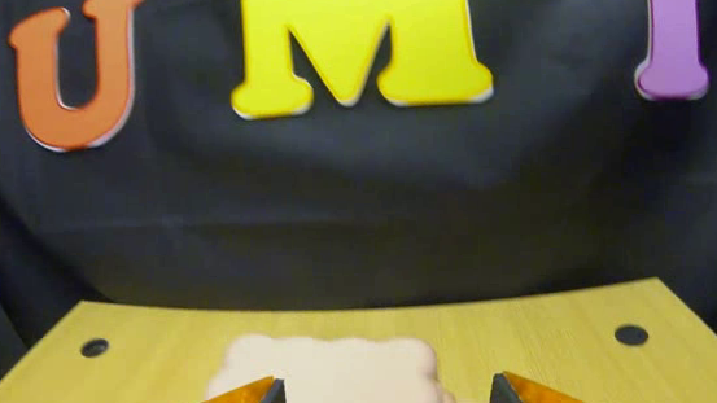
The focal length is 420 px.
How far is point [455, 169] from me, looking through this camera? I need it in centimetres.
51.1 cm
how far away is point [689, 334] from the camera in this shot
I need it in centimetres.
42.2 cm
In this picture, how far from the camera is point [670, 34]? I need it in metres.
0.396 m
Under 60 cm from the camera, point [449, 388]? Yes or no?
Yes
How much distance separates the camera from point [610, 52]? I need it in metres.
0.427 m
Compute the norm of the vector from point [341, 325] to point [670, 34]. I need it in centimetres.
67.3 cm
